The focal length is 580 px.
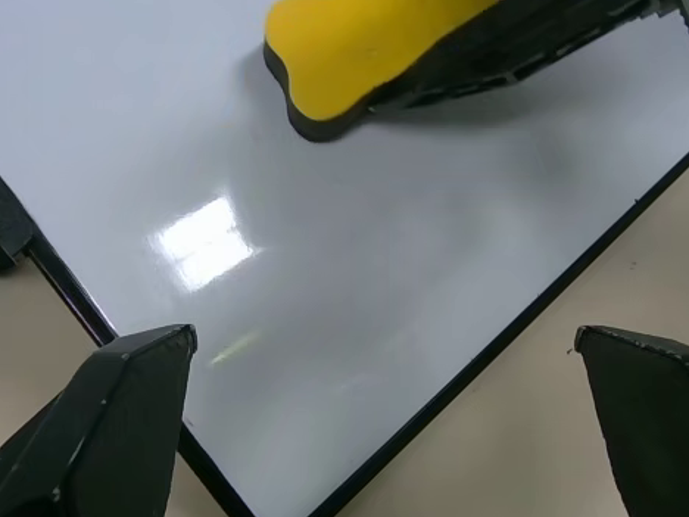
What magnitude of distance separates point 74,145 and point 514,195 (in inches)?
5.11

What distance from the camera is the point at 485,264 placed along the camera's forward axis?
17.8cm

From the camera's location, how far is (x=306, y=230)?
161 millimetres

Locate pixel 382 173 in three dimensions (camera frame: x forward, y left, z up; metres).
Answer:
(0.174, -0.011, 0.025)

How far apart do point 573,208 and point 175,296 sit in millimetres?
133

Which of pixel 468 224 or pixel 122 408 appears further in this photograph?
pixel 468 224

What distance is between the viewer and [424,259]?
17.1 centimetres

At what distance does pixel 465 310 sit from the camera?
172 millimetres

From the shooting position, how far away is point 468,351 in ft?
0.55

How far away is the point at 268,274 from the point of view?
0.15 m

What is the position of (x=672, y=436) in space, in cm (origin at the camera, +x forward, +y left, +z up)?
(7.6, -4.4, -2.4)

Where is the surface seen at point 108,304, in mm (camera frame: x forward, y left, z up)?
(137, 56, -11)

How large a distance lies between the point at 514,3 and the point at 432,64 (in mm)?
24

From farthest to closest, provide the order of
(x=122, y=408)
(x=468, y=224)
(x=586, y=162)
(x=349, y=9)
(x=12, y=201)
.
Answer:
(x=586, y=162) > (x=468, y=224) > (x=349, y=9) > (x=12, y=201) > (x=122, y=408)

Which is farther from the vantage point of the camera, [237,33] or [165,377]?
[237,33]

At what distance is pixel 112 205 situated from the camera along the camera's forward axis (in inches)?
5.65

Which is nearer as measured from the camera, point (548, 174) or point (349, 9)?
point (349, 9)

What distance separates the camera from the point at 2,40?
14.5cm

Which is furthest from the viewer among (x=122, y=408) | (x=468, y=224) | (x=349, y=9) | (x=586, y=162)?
(x=586, y=162)

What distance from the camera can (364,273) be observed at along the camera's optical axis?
0.536ft

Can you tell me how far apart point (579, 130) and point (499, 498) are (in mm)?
129
